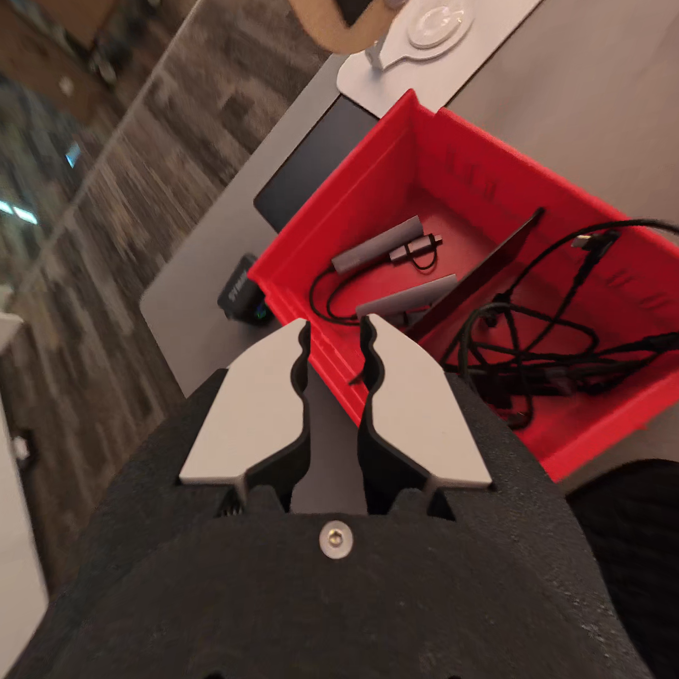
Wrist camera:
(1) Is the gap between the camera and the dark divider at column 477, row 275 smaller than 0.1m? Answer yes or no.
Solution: no
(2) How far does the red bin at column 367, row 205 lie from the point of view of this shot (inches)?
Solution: 11.8in
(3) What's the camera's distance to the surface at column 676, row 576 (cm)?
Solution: 20.0cm
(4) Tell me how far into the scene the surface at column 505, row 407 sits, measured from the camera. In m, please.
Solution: 0.250m
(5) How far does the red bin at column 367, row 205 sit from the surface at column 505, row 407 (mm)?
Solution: 237mm
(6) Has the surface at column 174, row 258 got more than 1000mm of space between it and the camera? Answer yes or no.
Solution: no
